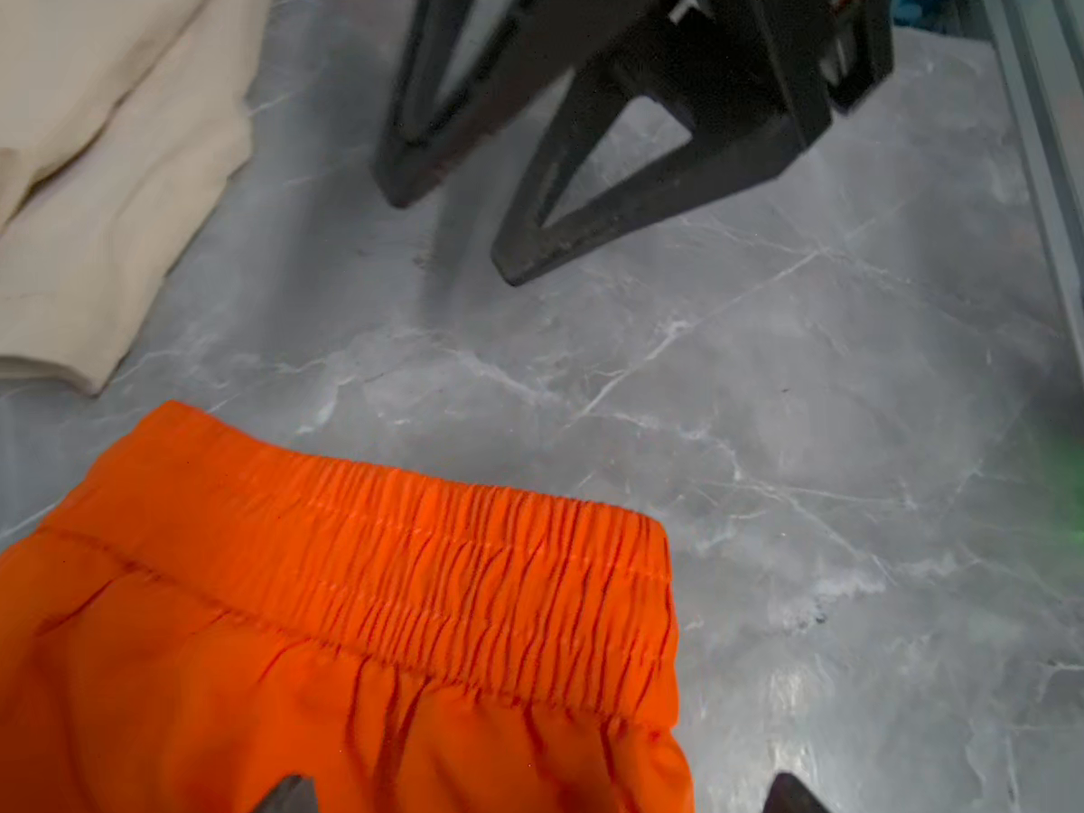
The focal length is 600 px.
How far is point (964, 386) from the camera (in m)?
0.24
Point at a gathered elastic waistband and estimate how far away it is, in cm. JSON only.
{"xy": [502, 591], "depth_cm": 15.1}
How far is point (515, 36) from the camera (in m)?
0.11
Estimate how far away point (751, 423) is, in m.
0.22
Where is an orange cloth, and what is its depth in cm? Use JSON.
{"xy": [256, 613], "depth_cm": 15.3}
